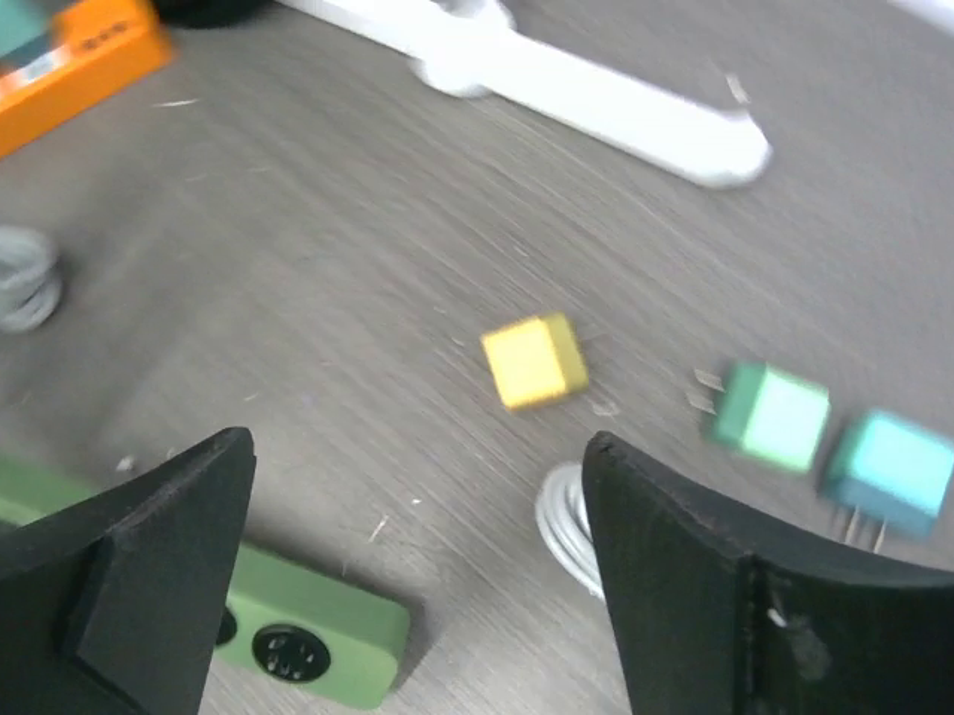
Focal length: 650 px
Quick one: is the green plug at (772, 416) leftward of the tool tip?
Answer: No
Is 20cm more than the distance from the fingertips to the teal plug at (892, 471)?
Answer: No
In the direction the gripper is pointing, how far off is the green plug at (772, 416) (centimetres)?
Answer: 9.5cm more.
